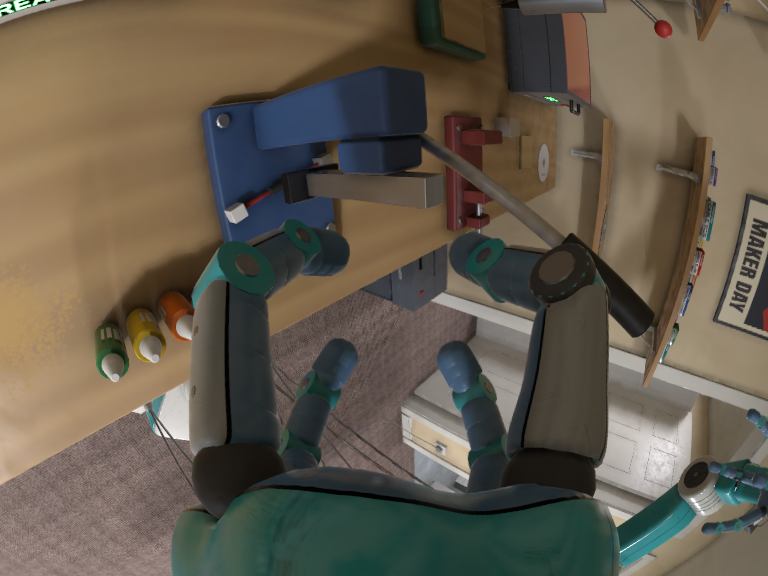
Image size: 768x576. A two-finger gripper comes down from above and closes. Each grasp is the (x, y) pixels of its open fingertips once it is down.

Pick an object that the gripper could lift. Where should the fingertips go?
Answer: [[133, 307], [160, 368]]

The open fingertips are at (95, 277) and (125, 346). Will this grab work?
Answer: No

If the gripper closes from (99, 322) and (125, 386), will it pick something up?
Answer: Yes

